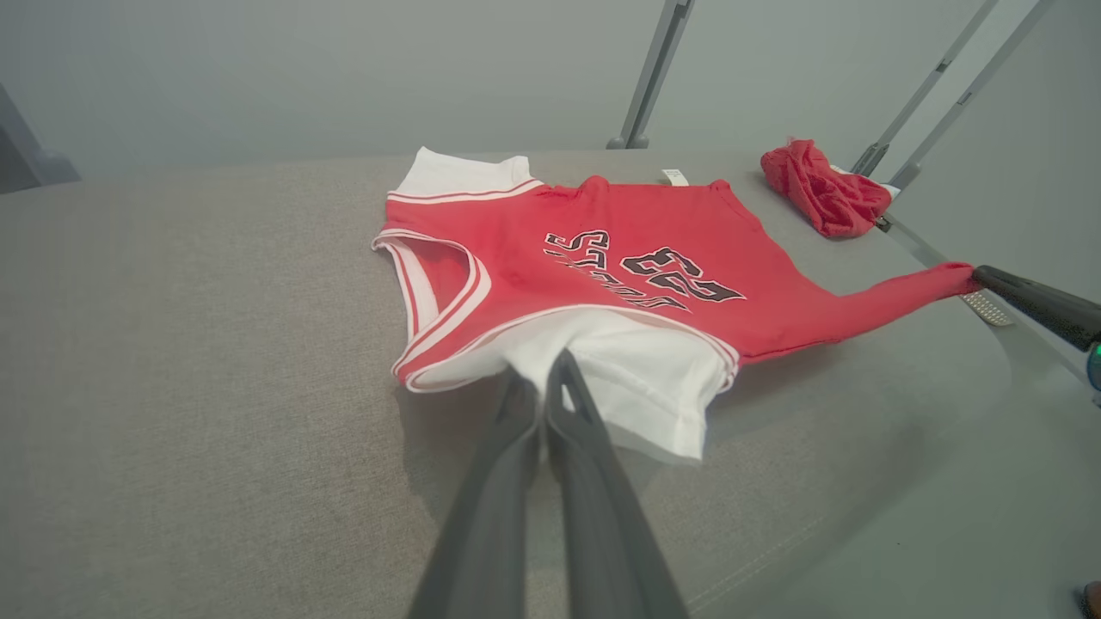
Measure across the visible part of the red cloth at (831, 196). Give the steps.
Actual span ≈ 17.4 cm
Opposite edges: (765, 153), (873, 224)
Span in the image = sqrt((873 - 765)^2 + (224 - 153)^2) = 129 px
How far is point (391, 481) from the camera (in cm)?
23.8
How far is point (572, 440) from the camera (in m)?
0.077
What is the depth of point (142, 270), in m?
0.289
